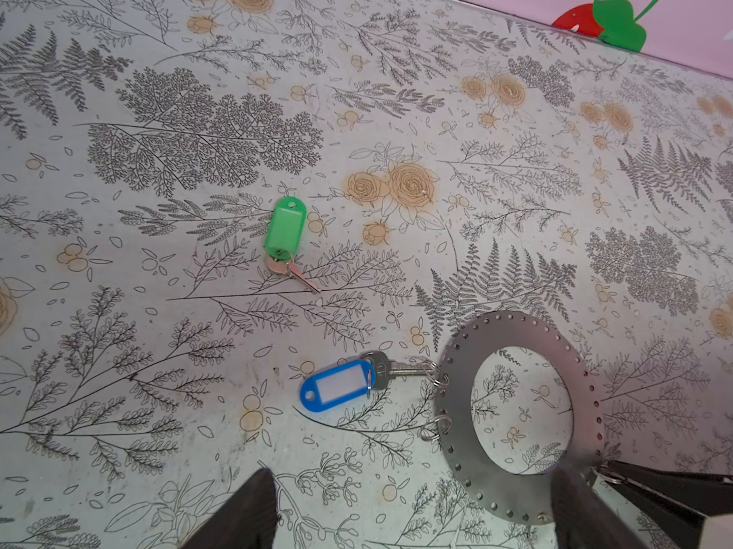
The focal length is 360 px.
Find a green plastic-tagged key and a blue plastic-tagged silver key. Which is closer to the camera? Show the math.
Green plastic-tagged key: pixel (290, 209), depth ≈ 26.5 cm
Blue plastic-tagged silver key: pixel (344, 383), depth ≈ 23.4 cm
Comparison: 23.4 < 26.5
Answer: blue plastic-tagged silver key
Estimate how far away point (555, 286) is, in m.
0.314
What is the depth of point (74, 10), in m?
0.271
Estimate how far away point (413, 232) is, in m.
0.291
